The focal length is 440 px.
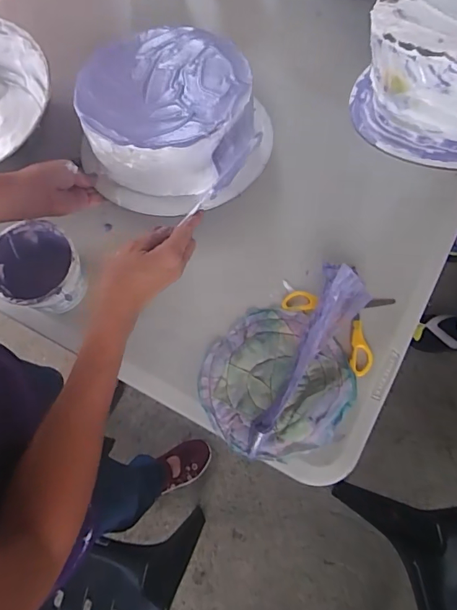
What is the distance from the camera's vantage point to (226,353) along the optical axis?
500 millimetres

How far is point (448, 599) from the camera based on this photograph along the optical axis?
2.329 feet

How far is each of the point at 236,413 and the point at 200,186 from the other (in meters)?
0.26

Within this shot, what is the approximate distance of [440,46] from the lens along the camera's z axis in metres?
0.35

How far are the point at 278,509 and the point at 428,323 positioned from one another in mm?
619

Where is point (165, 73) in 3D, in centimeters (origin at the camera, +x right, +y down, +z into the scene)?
(-7.2, -26.4, 50.2)

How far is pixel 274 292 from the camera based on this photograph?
0.53 meters

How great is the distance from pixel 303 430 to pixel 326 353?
3.55 inches

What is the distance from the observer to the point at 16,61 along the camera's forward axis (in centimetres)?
56.2

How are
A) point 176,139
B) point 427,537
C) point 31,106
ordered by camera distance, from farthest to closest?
point 427,537
point 31,106
point 176,139

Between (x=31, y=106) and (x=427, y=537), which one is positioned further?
(x=427, y=537)

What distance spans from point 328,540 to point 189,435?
0.42 meters

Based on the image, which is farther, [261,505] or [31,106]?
[261,505]

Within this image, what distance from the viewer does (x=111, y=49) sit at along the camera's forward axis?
0.52 metres

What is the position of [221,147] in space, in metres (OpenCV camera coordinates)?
(-0.007, -0.170, 0.478)

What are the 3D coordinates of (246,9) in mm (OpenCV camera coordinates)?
(27, -438, 654)

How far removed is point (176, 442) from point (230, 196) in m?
0.79

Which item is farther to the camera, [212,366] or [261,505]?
[261,505]

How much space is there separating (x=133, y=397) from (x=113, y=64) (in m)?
0.86

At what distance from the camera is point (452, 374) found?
3.859 ft

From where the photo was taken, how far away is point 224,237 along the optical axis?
55.4 centimetres

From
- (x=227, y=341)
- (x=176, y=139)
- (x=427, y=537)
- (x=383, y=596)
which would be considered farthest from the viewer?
(x=383, y=596)

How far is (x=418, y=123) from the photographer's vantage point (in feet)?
1.32
